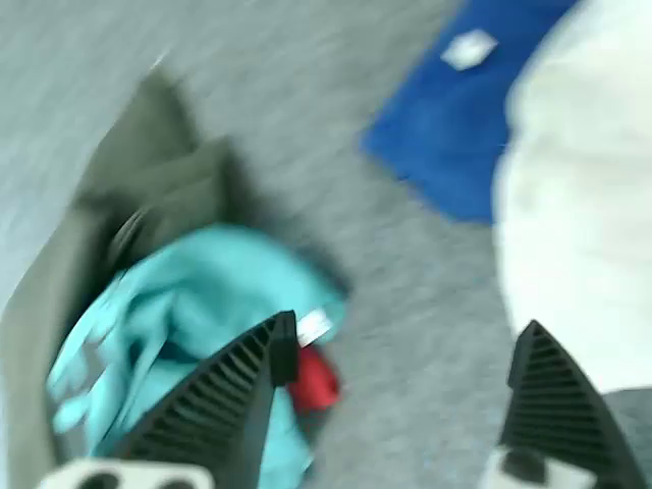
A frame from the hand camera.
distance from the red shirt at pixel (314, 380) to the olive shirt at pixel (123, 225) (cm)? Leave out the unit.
14.9

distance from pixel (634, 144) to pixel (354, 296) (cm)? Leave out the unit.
17.0

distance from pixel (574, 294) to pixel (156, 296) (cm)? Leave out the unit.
22.7

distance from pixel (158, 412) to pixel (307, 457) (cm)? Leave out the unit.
20.9

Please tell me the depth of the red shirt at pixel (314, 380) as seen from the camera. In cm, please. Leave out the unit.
27.7

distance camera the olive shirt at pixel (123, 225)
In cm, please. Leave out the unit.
28.2

